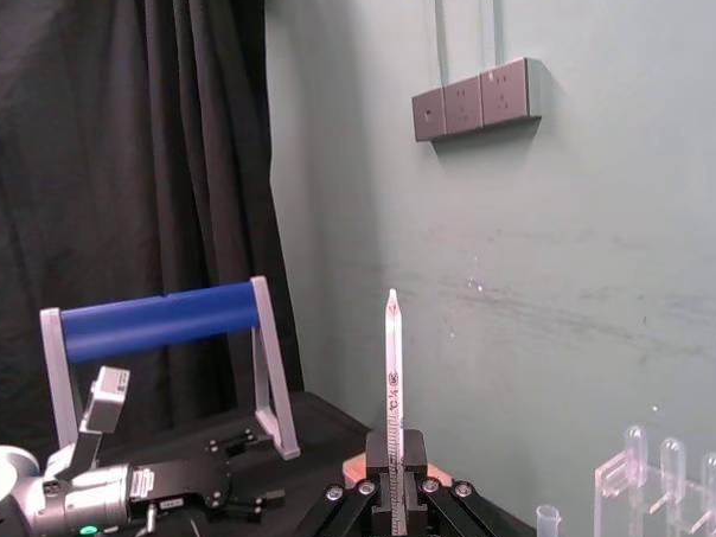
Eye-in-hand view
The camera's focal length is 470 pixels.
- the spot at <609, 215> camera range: 662mm.
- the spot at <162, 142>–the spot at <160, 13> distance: 299mm.
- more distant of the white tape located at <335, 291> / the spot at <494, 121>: Not in the image.
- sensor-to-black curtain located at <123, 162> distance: 1188mm.
